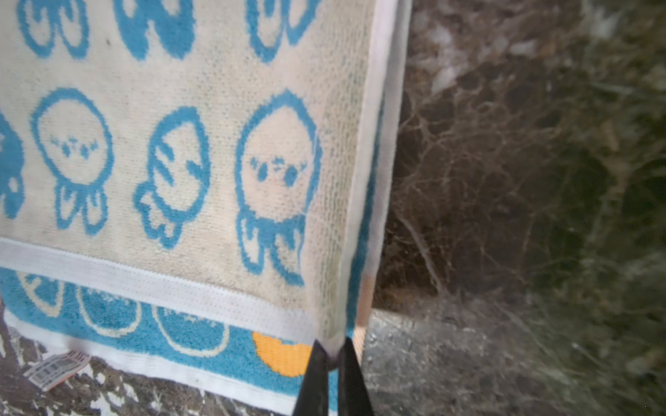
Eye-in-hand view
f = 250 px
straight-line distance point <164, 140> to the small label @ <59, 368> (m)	0.166
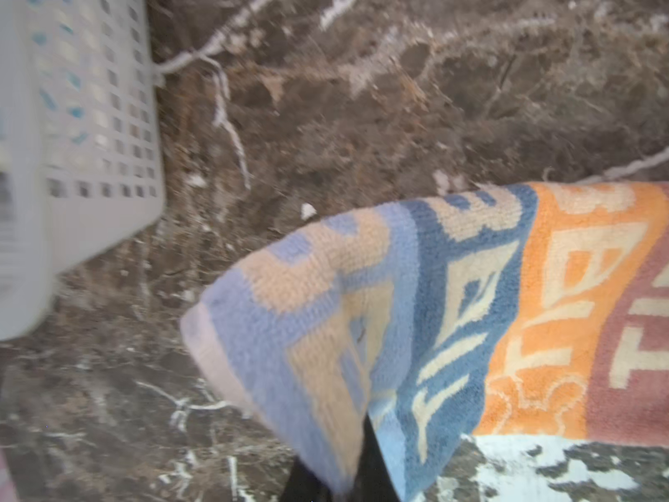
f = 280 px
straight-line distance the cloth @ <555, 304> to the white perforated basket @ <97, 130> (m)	0.223
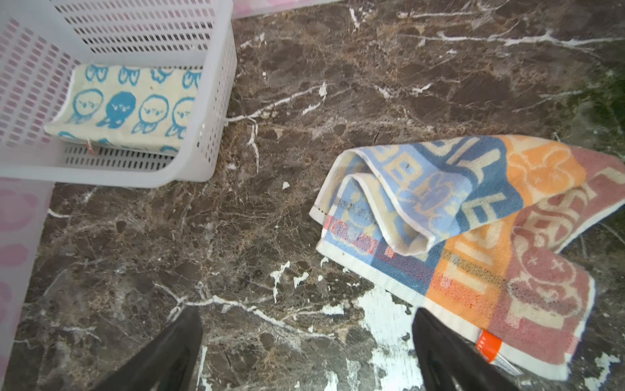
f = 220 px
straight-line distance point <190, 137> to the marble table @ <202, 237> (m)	0.137
